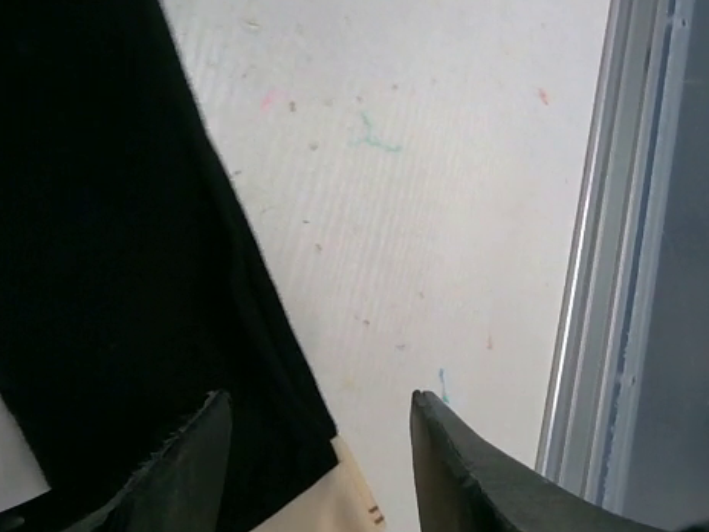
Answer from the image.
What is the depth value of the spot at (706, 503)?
0.440 m.
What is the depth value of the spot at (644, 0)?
0.383 m.
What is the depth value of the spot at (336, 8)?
0.226 m.
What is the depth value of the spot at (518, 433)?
0.295 m.
